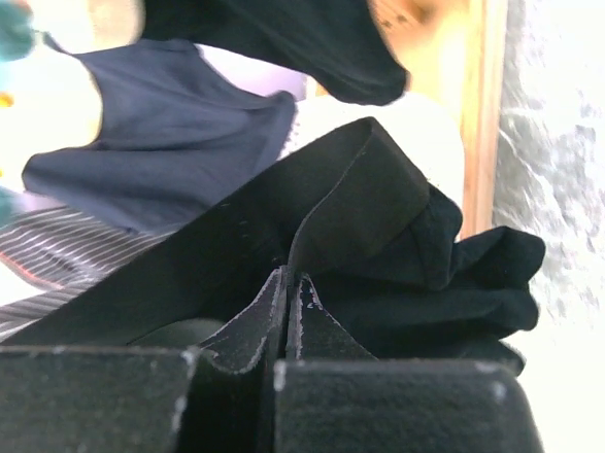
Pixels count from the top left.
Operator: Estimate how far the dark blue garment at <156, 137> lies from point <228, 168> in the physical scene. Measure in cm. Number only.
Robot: 7.2
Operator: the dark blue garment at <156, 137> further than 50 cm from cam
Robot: No.
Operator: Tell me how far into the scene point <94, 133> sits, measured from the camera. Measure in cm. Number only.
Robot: 37.9
